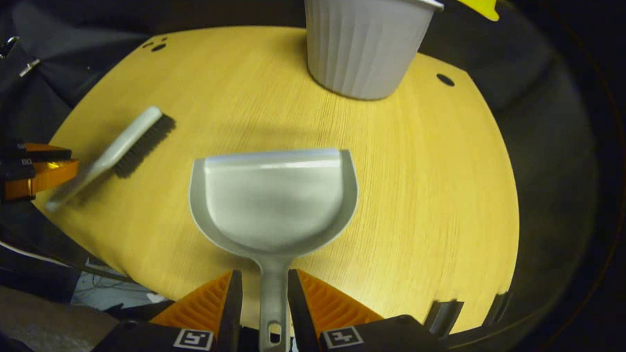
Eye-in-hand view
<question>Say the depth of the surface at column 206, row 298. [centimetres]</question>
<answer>9.5cm</answer>
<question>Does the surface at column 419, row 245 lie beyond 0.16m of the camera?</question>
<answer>yes</answer>
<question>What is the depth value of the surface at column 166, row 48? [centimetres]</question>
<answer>47.6cm</answer>
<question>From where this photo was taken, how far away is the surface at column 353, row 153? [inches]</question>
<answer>13.1in</answer>
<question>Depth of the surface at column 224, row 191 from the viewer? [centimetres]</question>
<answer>25.9cm</answer>
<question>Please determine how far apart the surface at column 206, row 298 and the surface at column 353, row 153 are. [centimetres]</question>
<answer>29.1cm</answer>
